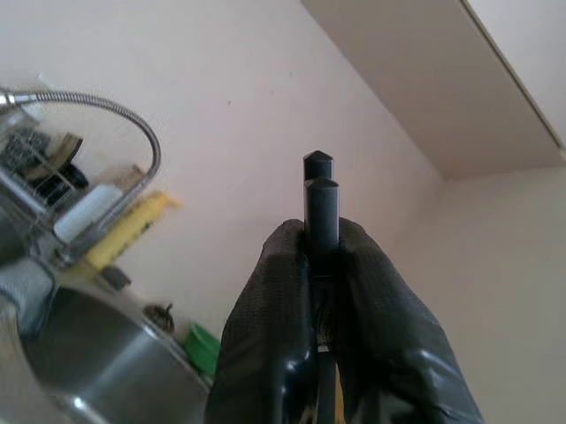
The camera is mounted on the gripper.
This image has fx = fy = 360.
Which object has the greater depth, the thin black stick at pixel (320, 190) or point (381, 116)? point (381, 116)
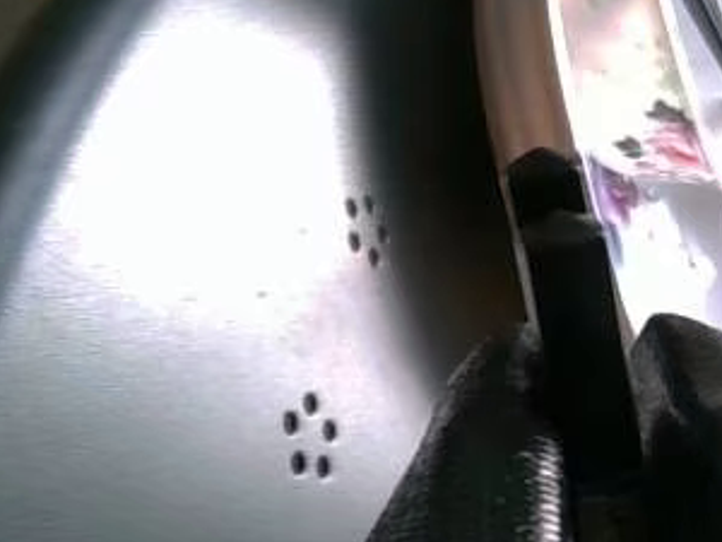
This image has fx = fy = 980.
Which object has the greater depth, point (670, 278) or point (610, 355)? point (670, 278)
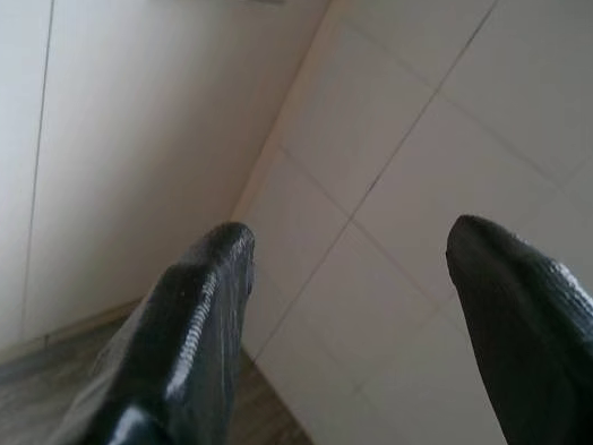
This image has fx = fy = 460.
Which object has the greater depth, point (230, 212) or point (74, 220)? point (230, 212)
